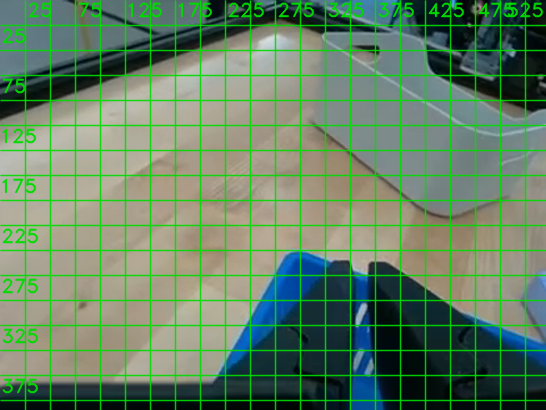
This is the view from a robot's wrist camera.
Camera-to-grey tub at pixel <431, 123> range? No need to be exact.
Around 36 centimeters

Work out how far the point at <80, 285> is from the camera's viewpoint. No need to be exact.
Around 27 centimeters

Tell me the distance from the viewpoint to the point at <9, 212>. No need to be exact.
Around 31 centimeters

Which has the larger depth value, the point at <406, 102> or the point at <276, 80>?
The point at <276, 80>

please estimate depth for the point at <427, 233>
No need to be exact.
Around 37 centimeters

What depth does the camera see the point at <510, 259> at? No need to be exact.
Around 37 centimeters

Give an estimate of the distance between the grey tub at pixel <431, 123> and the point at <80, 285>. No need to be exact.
Around 26 centimeters

